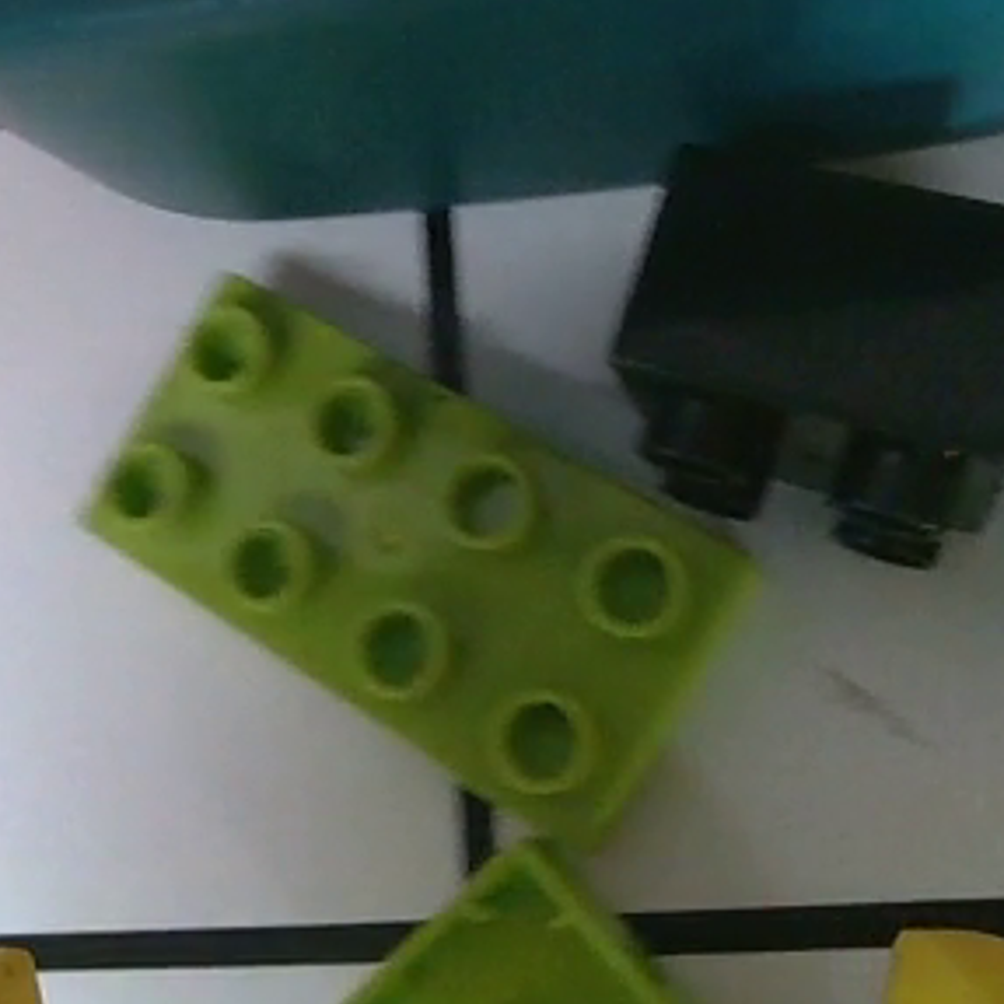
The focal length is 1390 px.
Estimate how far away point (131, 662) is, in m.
0.15
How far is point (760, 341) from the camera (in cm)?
10.7
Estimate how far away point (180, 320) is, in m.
0.16
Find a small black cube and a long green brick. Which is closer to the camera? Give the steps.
Small black cube: pixel (834, 334), depth ~ 10.5 cm
Long green brick: pixel (502, 599), depth ~ 12.9 cm
Depths: 10.5 < 12.9
Answer: small black cube
